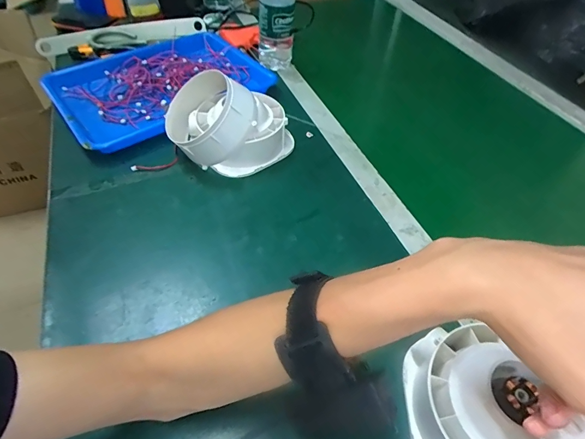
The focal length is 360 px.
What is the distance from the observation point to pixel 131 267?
1.343 ft

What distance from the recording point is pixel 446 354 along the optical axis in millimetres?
317

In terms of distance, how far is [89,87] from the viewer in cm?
65.5

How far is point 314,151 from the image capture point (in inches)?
22.00

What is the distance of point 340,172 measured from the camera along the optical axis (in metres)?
0.523

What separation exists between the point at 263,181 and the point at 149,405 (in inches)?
12.76

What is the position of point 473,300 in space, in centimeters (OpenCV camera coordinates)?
(9.3, 4.2, 18.6)

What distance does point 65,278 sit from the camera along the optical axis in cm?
39.2

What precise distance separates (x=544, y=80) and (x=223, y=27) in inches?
26.37

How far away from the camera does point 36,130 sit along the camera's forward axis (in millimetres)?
1097

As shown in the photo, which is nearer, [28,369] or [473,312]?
[473,312]

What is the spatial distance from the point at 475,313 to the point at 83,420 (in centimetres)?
24.9

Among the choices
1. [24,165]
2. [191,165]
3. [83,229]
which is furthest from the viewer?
[24,165]

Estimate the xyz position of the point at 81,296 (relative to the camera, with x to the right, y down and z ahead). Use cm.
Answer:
(-22.3, 8.1, 38.2)

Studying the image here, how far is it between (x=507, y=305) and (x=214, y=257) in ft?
1.049

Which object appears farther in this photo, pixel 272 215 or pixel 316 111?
pixel 316 111

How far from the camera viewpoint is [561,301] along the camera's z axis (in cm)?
17.1

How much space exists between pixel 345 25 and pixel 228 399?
112.1 cm

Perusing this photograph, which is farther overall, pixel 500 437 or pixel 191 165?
pixel 191 165

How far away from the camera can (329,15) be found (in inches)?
41.37

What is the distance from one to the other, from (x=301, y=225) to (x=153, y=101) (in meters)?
0.359

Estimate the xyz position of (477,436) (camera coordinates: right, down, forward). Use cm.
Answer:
(13.8, 16.2, 26.9)

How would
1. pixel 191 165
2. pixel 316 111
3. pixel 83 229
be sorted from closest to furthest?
pixel 83 229 → pixel 191 165 → pixel 316 111
